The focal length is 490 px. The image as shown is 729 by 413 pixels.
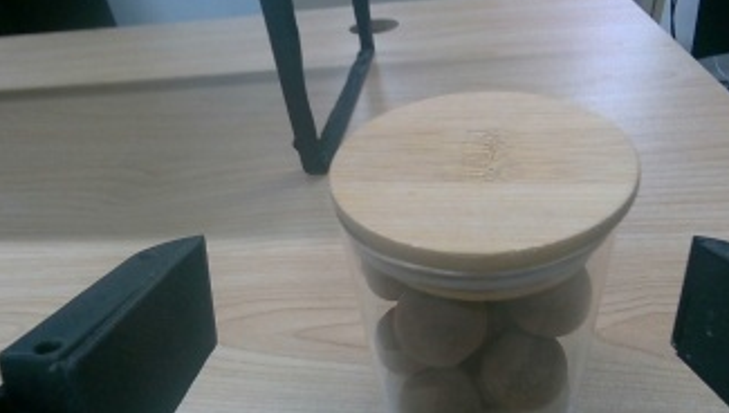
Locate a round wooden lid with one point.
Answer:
[485, 182]

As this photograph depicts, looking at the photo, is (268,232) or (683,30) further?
(683,30)

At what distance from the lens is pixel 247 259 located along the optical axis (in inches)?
11.60

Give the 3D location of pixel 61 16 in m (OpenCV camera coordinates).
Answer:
(-0.907, -0.570, 1.541)

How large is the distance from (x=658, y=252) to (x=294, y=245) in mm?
206

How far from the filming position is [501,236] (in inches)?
4.57

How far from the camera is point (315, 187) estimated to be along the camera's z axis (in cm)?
35.0

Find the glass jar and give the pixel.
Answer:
(483, 288)

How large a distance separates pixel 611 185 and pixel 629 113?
0.302 meters

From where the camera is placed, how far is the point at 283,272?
0.921 feet

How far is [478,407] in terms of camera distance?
5.87 inches

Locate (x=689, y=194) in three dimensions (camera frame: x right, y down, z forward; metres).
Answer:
(0.201, -0.008, 0.287)

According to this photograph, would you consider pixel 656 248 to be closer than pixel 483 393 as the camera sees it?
No

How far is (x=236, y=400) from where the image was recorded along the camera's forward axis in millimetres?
216

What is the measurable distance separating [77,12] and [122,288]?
71.83 inches

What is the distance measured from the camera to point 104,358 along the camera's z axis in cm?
6.4

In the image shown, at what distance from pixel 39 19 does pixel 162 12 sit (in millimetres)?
376

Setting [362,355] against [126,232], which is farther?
[126,232]

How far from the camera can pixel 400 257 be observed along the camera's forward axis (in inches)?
4.80
